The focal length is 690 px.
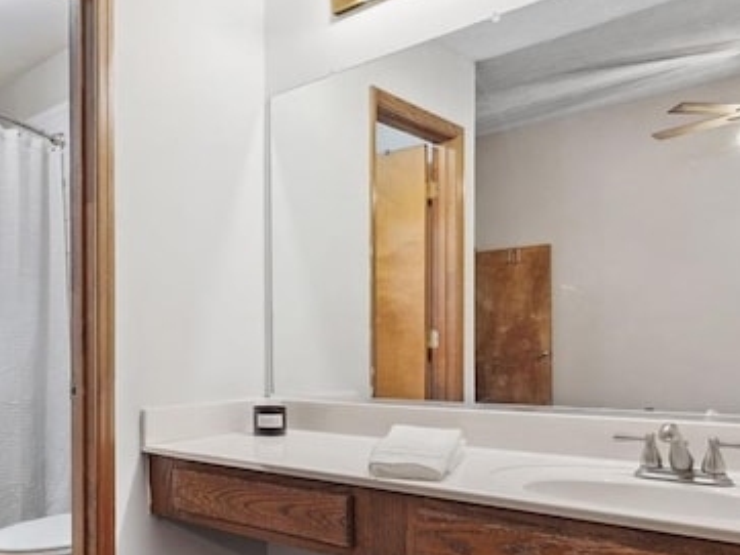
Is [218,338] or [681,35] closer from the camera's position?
[681,35]

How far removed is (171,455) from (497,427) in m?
0.87

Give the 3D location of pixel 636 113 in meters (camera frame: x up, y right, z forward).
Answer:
(0.37, 0.60, 1.73)

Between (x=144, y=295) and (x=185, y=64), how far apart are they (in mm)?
730

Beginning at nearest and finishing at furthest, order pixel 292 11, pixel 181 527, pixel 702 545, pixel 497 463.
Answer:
pixel 702 545
pixel 497 463
pixel 181 527
pixel 292 11

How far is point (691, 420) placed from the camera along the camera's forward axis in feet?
5.17

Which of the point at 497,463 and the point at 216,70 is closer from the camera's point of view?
the point at 497,463

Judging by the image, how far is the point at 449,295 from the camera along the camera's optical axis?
198 centimetres

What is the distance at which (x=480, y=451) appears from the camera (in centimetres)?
177

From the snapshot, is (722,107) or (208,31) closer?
(722,107)

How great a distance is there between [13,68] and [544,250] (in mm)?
2614

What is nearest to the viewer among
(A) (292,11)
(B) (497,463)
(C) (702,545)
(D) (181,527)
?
(C) (702,545)

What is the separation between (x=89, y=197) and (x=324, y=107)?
818 mm

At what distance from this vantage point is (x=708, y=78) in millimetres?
1654

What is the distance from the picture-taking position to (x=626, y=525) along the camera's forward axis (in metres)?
1.13

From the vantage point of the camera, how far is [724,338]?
1.59 meters

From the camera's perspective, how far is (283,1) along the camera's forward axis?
2351 mm

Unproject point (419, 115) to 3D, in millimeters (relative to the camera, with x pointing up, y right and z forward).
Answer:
(461, 131, 2060)

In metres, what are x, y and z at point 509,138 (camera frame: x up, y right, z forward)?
(0.36, 0.35, 1.90)

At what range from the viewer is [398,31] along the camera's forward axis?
6.88 feet

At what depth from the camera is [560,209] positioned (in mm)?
1809

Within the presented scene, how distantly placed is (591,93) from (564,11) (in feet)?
0.74

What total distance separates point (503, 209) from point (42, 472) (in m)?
2.15
